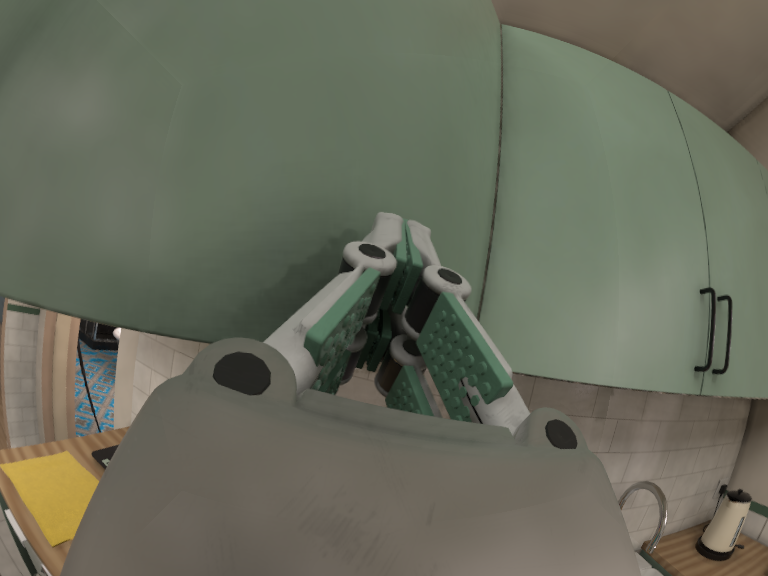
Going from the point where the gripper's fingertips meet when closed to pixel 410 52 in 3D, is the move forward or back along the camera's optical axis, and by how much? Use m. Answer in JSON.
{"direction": "forward", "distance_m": 0.041}

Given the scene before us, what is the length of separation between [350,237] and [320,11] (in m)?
0.120

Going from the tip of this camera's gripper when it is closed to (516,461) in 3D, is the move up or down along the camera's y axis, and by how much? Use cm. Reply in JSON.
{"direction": "down", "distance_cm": 2.8}

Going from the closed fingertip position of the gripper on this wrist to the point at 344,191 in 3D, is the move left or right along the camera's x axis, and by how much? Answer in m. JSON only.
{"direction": "left", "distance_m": 0.020}

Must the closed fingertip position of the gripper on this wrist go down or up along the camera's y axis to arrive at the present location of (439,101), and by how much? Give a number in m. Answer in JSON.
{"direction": "up", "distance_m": 0.154}

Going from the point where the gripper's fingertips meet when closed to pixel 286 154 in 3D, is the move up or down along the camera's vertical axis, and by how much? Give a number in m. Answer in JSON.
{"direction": "up", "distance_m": 0.050}

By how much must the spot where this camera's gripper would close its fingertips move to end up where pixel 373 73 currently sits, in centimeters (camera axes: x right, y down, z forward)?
(-0.7, -12.0, 1.2)

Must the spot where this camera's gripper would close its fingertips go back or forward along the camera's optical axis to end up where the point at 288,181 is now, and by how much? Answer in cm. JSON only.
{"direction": "back", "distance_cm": 2.0}

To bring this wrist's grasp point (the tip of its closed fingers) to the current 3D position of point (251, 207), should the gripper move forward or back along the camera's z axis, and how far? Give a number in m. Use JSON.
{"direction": "back", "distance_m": 0.032}

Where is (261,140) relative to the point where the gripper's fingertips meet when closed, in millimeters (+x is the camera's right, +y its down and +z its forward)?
(-46, -52, -35)

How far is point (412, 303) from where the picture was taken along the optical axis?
3.65 inches

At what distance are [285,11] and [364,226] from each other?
11.6 centimetres

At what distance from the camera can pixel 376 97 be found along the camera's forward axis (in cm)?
14.7

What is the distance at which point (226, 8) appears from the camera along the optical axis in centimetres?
6.4

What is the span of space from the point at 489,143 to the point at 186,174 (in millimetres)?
386

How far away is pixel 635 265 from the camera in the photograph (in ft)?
1.159

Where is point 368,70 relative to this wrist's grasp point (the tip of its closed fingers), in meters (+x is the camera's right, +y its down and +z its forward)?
(-0.009, -0.119, 0.008)

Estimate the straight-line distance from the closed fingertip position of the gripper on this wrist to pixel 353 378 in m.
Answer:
0.604

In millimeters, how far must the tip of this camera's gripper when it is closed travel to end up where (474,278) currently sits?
235

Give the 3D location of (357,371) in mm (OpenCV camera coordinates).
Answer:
(-63, 198, 689)
